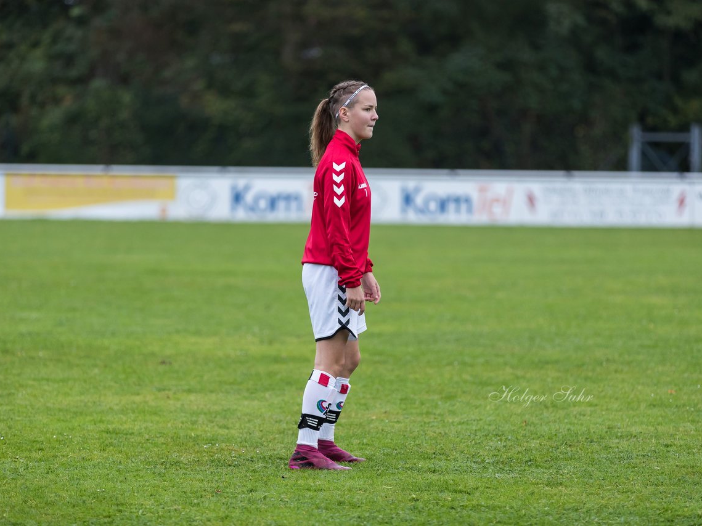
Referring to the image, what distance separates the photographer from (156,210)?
190 ft

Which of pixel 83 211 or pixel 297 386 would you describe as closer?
pixel 297 386

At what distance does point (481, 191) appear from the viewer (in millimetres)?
57203

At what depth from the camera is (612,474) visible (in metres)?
11.1

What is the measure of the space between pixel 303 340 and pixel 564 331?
9.69ft

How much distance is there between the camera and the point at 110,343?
66.2 ft

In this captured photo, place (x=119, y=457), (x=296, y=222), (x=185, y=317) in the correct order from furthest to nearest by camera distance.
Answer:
(x=296, y=222) → (x=185, y=317) → (x=119, y=457)

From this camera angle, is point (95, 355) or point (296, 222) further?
point (296, 222)

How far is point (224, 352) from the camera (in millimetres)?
19652

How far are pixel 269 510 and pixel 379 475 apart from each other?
57.4 inches

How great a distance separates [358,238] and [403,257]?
92.3ft

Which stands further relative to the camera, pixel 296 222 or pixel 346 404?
pixel 296 222

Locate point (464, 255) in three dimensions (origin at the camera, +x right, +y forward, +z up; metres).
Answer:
(2.19, 39.82, 0.14)

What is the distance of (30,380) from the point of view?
1646cm

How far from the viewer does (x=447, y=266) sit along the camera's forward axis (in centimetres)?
3616

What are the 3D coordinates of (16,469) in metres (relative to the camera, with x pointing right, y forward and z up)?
(-1.81, 11.16, -1.12)

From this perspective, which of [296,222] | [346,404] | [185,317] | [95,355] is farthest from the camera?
[296,222]

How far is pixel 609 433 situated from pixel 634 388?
3.07 metres

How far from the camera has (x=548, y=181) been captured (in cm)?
5715

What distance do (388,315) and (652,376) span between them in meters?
8.11

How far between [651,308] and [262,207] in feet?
106

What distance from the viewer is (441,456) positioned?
11971 millimetres

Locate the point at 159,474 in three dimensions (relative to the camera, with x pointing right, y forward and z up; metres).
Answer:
(-1.03, 11.05, -1.14)
